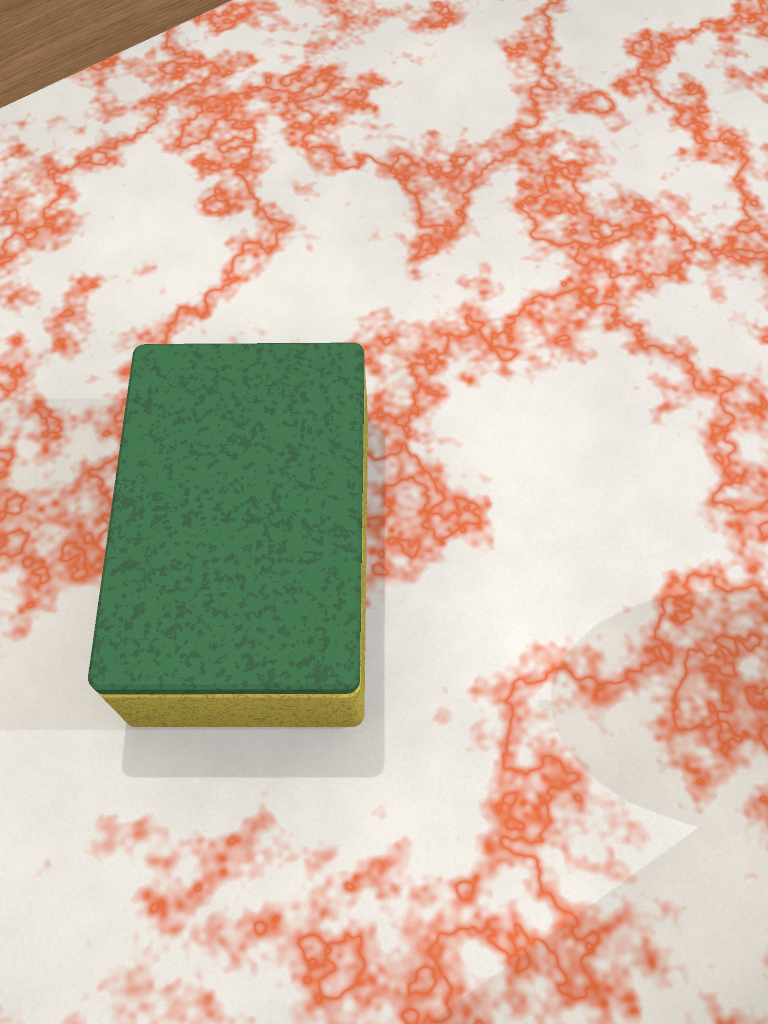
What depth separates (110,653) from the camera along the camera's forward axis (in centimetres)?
24.5

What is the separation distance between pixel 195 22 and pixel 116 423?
0.621 ft

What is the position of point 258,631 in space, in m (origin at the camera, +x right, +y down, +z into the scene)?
(-0.031, 0.030, 0.247)

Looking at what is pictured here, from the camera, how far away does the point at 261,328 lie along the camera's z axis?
1.102 feet

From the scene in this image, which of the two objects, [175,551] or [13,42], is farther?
[13,42]

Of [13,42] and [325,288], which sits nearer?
[325,288]

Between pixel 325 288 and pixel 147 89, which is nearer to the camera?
pixel 325 288

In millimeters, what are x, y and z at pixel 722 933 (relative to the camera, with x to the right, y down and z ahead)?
(85, 106, 251)

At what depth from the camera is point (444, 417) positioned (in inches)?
12.57

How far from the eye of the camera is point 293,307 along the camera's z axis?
13.37 inches

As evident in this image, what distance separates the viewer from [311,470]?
0.875ft

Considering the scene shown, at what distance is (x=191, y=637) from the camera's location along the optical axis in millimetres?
246

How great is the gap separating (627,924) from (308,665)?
0.343 feet

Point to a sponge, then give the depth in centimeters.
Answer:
(238, 539), 25.8 centimeters

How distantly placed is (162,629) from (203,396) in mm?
68

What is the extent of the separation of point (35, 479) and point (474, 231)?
172 millimetres

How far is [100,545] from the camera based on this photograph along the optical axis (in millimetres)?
301

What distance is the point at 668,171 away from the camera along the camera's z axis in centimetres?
36.4
